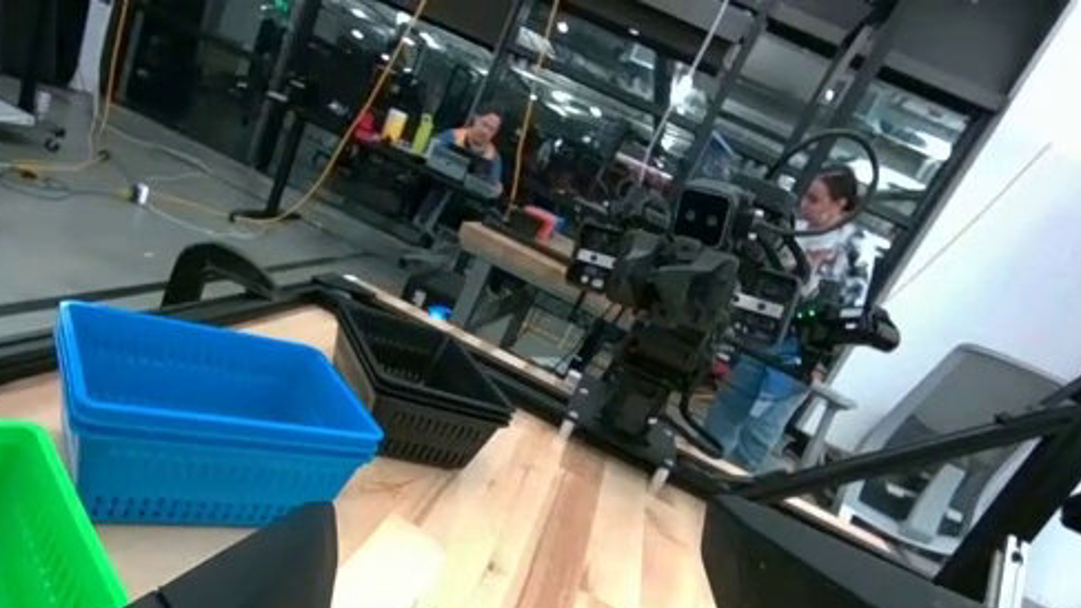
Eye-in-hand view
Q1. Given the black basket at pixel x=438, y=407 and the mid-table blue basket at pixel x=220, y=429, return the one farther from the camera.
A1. the black basket

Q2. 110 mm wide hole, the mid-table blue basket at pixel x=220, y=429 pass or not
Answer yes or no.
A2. no

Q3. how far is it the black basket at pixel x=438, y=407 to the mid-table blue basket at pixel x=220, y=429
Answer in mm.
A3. roughly 204 mm

